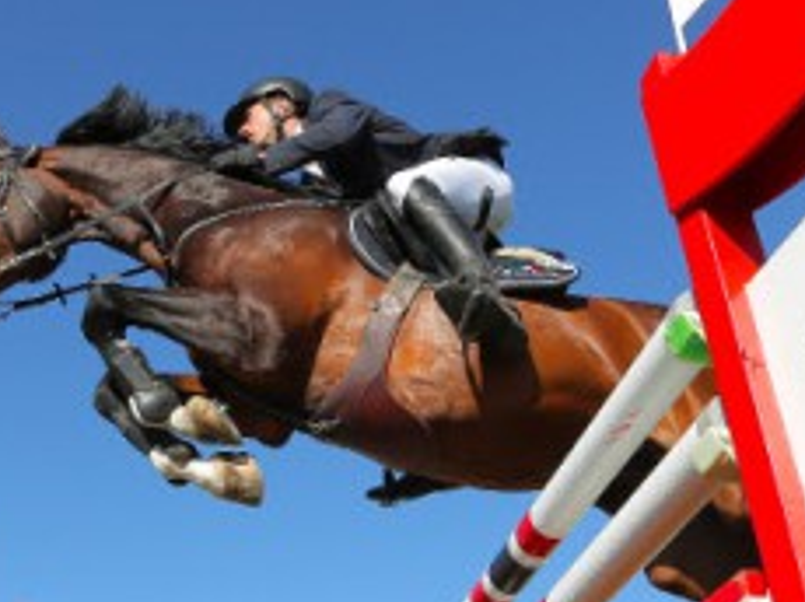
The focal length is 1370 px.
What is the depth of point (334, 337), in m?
3.906
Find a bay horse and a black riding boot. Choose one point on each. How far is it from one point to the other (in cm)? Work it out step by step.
Bay horse: at (295, 327), depth ~ 390.1 cm
Black riding boot: at (460, 271), depth ~ 359.2 cm
Offset in the image plane ~ 45.8 cm
Depth offset = 390.1 - 359.2 = 30.9 cm
Distance = sqrt(offset in the image plane**2 + depth offset**2) = sqrt(45.8**2 + 30.9**2) = 55.2 cm
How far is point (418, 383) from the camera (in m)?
3.628
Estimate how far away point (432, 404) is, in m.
3.605
